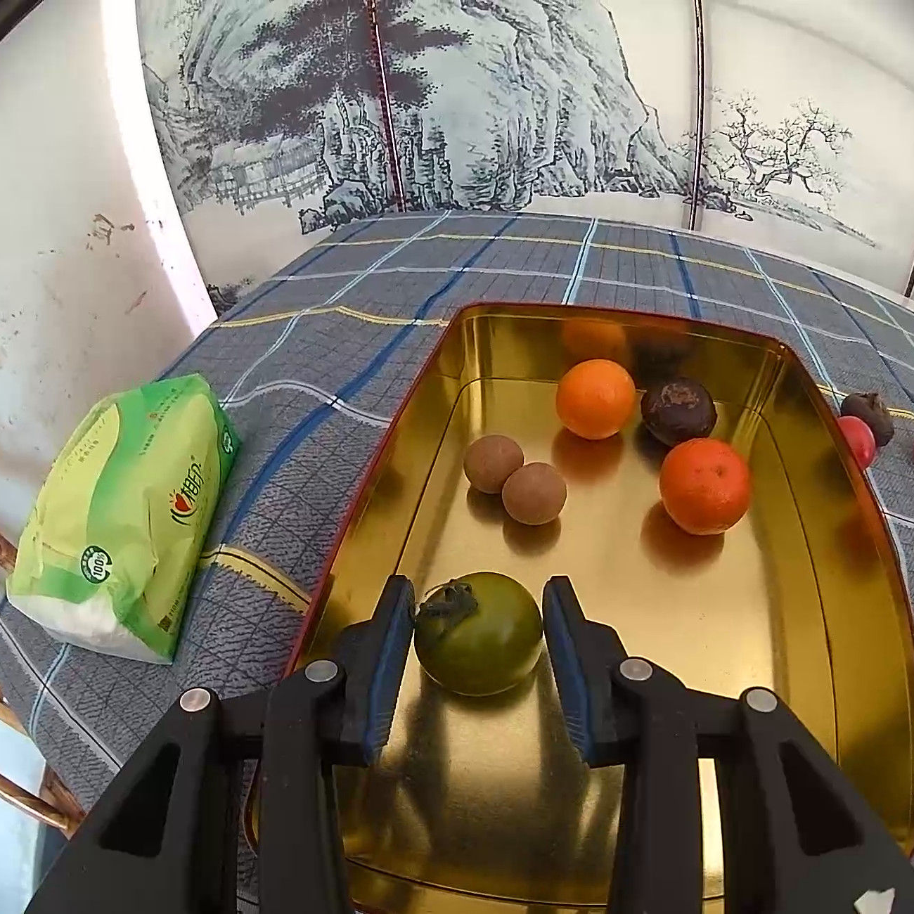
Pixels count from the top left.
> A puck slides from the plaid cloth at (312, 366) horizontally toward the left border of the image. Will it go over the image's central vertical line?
No.
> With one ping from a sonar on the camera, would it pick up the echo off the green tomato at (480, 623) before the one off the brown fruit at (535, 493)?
Yes.
